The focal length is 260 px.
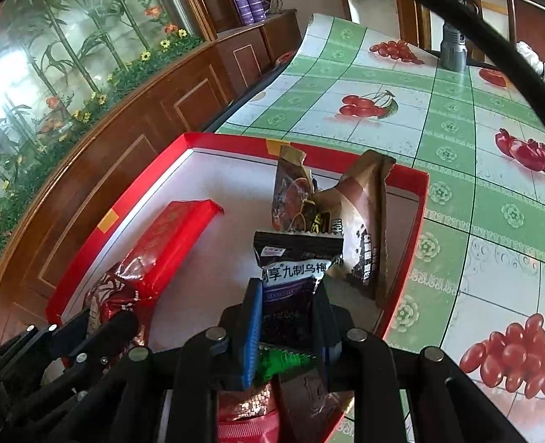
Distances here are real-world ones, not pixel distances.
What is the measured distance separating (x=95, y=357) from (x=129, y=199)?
186 mm

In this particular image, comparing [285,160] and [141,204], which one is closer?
[285,160]

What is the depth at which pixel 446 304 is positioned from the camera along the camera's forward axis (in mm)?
120

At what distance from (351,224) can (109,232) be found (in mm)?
238

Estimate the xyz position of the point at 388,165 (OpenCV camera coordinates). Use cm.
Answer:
(5.4, -2.6, 10.8)

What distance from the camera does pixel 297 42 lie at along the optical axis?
1264mm

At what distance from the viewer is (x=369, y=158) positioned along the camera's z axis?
0.378 feet

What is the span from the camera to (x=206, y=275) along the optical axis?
17.7cm

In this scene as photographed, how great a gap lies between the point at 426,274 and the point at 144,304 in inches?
7.03

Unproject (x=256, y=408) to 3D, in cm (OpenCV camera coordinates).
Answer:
(-0.8, 8.6, 9.5)

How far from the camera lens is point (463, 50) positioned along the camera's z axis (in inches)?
9.39

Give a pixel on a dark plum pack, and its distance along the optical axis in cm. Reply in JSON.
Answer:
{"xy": [294, 269], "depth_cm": 11.1}

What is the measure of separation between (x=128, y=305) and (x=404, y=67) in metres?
0.444

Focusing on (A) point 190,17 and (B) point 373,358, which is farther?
(A) point 190,17

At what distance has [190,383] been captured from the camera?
56mm

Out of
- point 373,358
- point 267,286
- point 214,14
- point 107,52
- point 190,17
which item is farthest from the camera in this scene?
point 214,14

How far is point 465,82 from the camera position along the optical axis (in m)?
0.247

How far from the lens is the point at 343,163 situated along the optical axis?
186 mm
